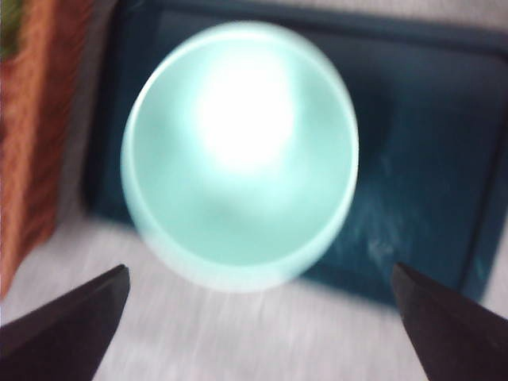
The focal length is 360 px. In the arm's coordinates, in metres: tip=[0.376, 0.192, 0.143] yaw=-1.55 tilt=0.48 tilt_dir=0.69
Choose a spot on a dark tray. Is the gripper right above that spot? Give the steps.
Dark tray: at (427, 83)
Spot straight below the gripper: (295, 250)
Offset right in the picture ~ 0.064 m
Offset up in the picture ~ 0.090 m
Picture right, in the arm's axes = (cos(yaw), sin(yaw)) = (cos(-1.55), sin(-1.55)) = (0.021, -1.000)
Picture up, in the arm's axes = (-sin(yaw), cos(yaw)) = (1.000, 0.021)
Move = offset right * picture right + offset up * picture up = 0.064 * (0.021, -1.000) + 0.090 * (1.000, 0.021) = (0.091, -0.062) m
New position = tip + move = (0.376, 0.192) + (0.091, -0.062) = (0.467, 0.130) m
Distance to move = sqrt(0.091**2 + (-0.062)**2) = 0.110 m
Lined up (within 0.02 m)? 0.110 >= 0.02, so no
